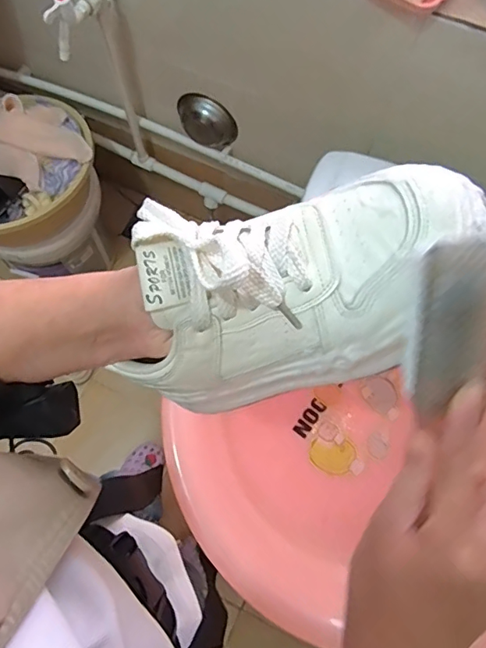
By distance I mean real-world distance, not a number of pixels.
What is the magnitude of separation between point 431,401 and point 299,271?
9.3 cm

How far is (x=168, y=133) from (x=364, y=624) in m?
1.032

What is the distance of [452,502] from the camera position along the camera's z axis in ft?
0.784

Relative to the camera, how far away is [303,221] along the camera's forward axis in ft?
0.918

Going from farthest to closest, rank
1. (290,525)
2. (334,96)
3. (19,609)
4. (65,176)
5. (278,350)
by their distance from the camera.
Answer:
(334,96) → (65,176) → (290,525) → (278,350) → (19,609)

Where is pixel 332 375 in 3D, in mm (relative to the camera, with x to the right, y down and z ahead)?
(54, 30, 310)

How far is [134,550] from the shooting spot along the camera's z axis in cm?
39.5

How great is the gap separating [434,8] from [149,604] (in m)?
0.735

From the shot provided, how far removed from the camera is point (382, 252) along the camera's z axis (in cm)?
25.8

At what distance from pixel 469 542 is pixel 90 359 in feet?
0.719

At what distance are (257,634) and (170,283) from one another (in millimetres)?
1117

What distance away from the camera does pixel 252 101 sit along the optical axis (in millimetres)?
1215

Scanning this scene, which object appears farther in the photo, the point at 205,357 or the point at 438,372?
the point at 205,357

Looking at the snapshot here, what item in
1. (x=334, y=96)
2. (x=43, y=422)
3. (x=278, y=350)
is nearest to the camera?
(x=278, y=350)

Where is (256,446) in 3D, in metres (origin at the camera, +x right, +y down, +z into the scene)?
(0.015, 0.141, 0.594)

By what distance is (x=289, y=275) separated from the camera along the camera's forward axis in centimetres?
27.0

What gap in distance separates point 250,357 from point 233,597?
3.551 feet

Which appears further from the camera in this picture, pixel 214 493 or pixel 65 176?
pixel 65 176

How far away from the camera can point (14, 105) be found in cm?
99.5

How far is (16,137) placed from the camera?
38.64 inches

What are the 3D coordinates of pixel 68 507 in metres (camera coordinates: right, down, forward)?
(-0.102, 0.106, 0.299)

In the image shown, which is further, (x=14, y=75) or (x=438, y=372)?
(x=14, y=75)

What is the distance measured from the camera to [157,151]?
4.030 feet
